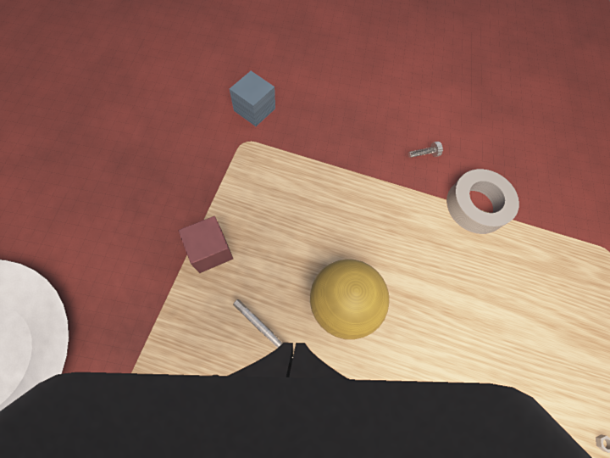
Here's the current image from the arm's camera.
Which one is more distant from the lens: the cube at (252,97) or the ball at (349,298)? Tell me briefly. The cube, by depth.
I need to know which is nearer the camera, the bolt at (432,150) or the block at (205,244). Answer in a sentence. Pretty sure it's the block.
how far away is the nut at (600,443) from the camera in this shot
Answer in a sentence. It's 25.1 centimetres away.
Say the depth of the spot at pixel (266,206). Tell me briefly. Roughly 31.2 centimetres from the viewpoint.
Would you say the spot at pixel (408,155) sits under 40 centimetres away from the camera? Return a boolean. True
Tell me if the spot at pixel (587,259) is beyond 60 centimetres from the camera. Return a boolean. False
From the camera's viewpoint, is the spot at pixel (365,314) closer in than the spot at pixel (421,218)? Return a boolean. True
